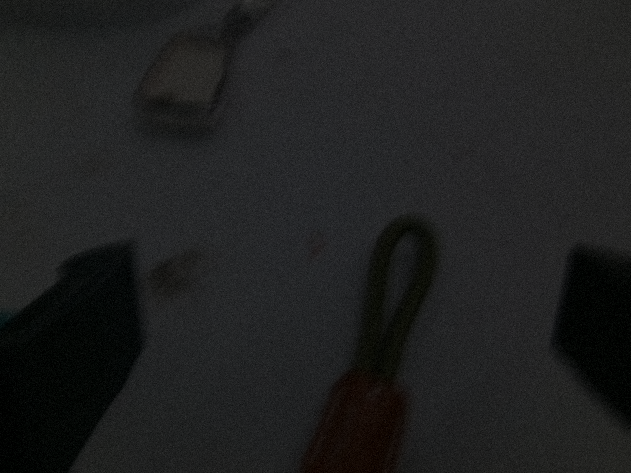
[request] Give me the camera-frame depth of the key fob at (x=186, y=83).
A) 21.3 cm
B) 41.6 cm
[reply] A)
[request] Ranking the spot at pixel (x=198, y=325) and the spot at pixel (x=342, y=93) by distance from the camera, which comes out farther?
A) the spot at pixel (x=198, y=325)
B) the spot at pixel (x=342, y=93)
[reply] B)
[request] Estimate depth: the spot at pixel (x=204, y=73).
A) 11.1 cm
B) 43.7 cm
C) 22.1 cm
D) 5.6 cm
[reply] C)
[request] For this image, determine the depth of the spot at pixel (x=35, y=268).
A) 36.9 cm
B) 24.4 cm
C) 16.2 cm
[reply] C)
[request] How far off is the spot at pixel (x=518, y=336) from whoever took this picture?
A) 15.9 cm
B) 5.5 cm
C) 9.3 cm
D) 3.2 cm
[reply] A)
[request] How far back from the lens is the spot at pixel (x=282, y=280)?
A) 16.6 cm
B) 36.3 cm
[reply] A)
